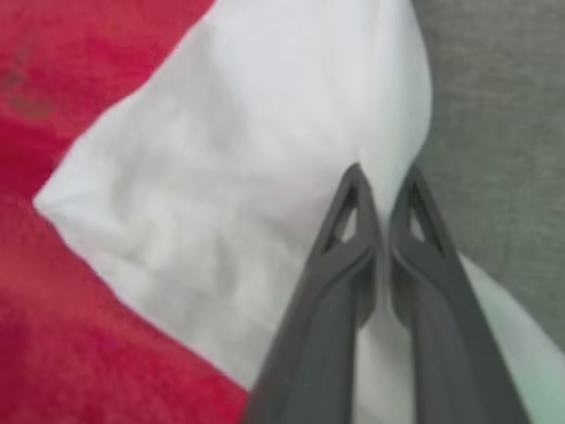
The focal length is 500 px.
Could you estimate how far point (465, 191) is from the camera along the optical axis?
0.117 m

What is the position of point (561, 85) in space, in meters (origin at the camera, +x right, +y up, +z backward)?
(0.066, 0.030, -0.107)

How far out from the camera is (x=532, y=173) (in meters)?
0.112

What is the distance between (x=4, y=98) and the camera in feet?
0.480

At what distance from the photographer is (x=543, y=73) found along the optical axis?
10.8 centimetres

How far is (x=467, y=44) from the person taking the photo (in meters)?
0.112

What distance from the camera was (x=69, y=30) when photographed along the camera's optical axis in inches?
5.52

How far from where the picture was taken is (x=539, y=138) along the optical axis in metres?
0.110

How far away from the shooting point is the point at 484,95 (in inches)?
4.42

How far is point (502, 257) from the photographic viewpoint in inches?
4.62
